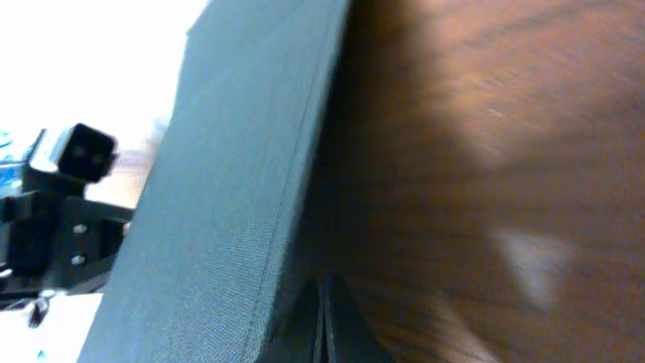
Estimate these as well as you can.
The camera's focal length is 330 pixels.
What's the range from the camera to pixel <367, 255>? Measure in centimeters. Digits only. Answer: 11.8
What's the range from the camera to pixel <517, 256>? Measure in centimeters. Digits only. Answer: 8.0
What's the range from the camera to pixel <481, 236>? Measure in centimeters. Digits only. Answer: 8.7
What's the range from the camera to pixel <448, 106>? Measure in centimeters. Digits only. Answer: 9.3
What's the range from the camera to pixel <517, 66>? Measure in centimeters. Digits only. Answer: 7.9
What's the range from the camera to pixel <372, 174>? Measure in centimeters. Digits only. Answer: 11.6
